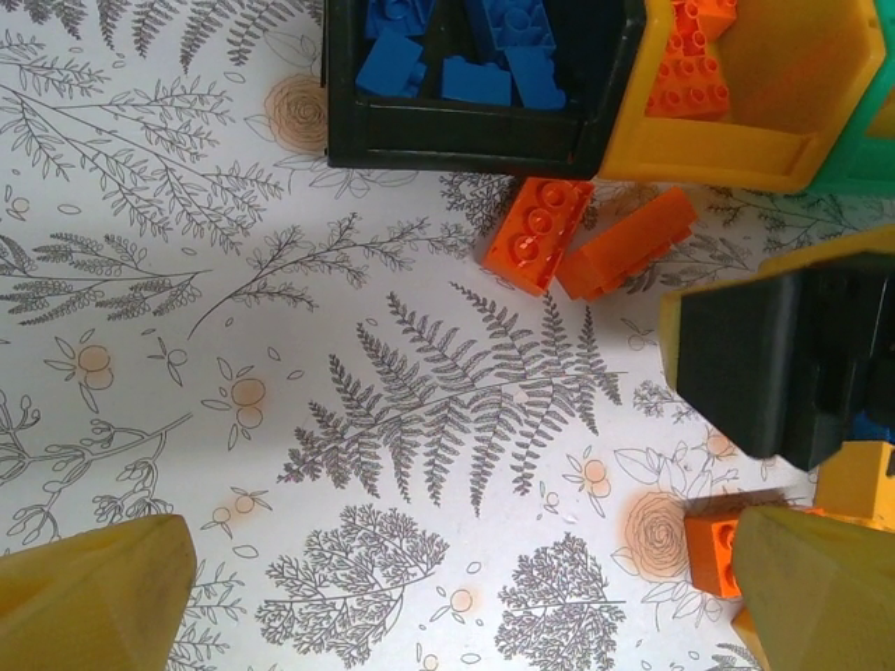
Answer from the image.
In image terms, the vertical direction the blue brick seen at (393, 70) must move to reach the red-orange lego seen at (533, 238) is down.
The horizontal direction the yellow-orange bin seen at (800, 59) must move in the image to reach the red-orange lego seen at (533, 238) is left.
To line up with the gripper, the blue brick seen at (393, 70) should be shifted sideways, as seen in the image, to the right.
The way the red-orange lego seen at (533, 238) must go, vertically in the frame, to land at the yellow-orange bin seen at (800, 59) is up.
